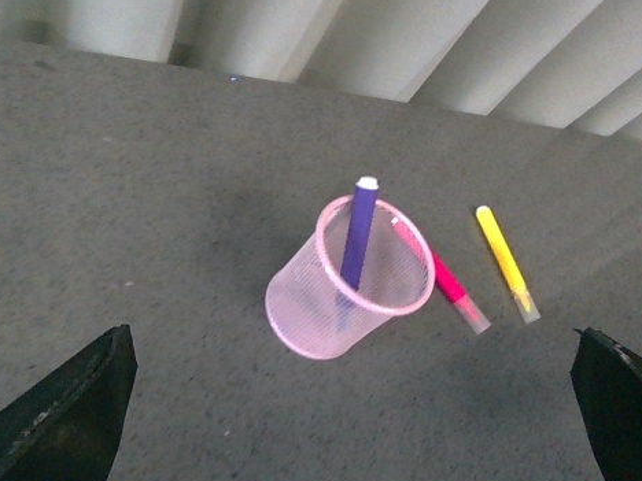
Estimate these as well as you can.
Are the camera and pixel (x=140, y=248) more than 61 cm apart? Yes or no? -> No
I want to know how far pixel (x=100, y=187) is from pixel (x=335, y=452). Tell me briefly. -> Around 25.5 cm.
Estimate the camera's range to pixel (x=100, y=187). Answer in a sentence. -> I'd say 40.2 cm.
